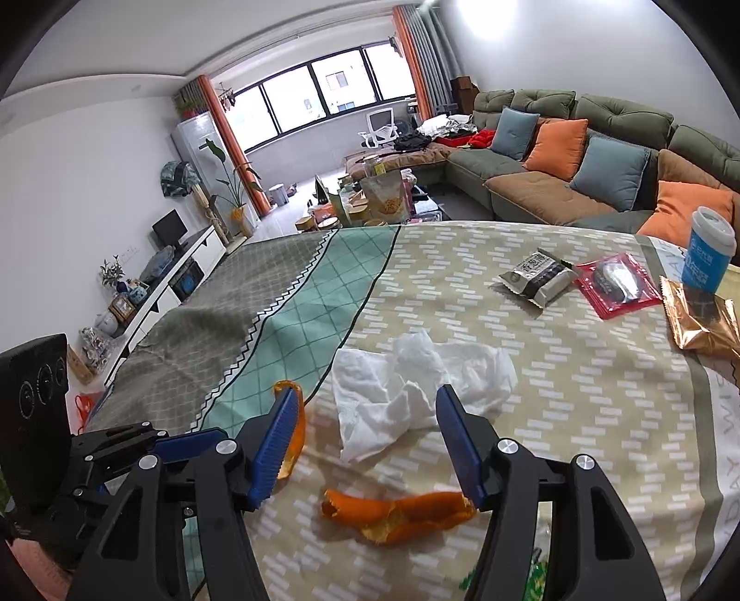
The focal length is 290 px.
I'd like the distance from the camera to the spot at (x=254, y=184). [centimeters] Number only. 297.6
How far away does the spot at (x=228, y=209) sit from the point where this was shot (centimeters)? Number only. 280.1
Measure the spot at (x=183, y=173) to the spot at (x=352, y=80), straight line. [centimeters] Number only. 300.0
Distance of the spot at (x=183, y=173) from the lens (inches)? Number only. 87.1
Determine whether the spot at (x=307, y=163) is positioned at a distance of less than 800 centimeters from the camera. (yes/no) yes
